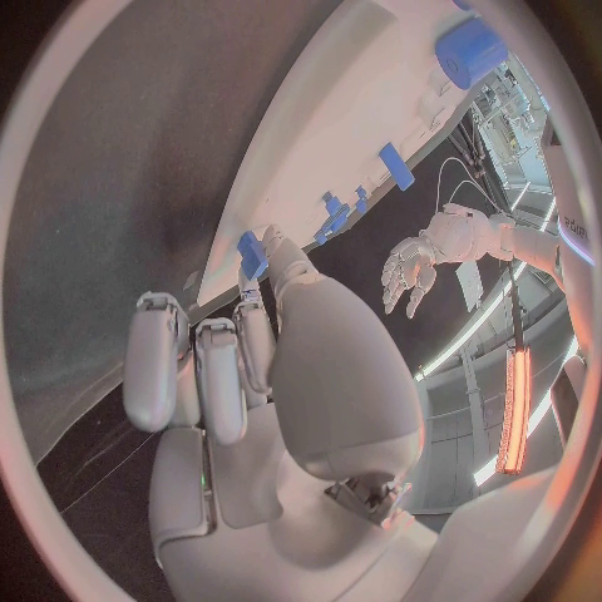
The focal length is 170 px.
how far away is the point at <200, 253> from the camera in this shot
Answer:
about 0.104 m
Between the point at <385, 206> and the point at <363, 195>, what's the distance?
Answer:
about 0.679 m
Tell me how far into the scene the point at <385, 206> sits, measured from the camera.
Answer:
about 0.749 m
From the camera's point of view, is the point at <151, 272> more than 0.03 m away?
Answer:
yes
